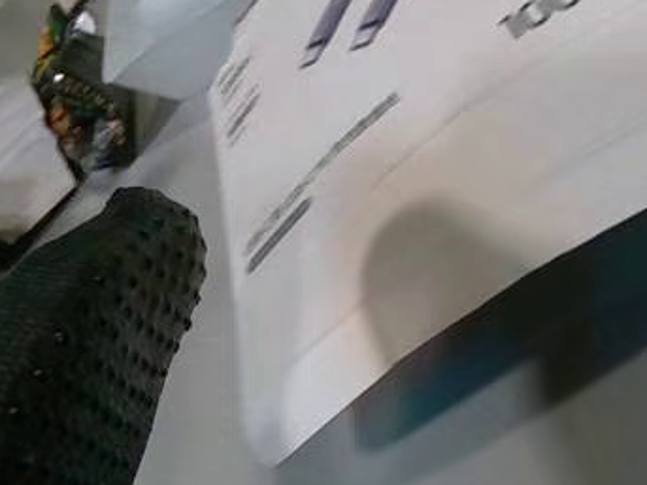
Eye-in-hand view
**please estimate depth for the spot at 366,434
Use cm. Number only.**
13.4

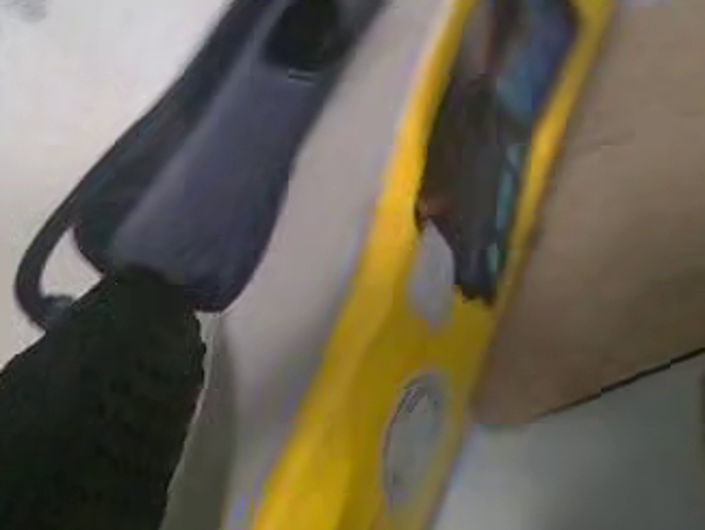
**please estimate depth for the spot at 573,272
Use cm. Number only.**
11.5

